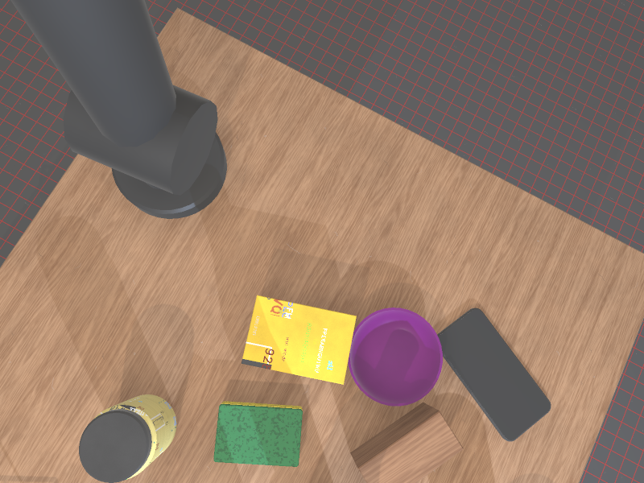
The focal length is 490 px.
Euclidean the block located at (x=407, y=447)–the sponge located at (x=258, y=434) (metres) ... 0.174
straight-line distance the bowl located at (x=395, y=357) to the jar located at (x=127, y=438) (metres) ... 0.326
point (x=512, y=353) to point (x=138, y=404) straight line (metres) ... 0.460
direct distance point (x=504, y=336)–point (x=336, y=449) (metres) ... 0.262
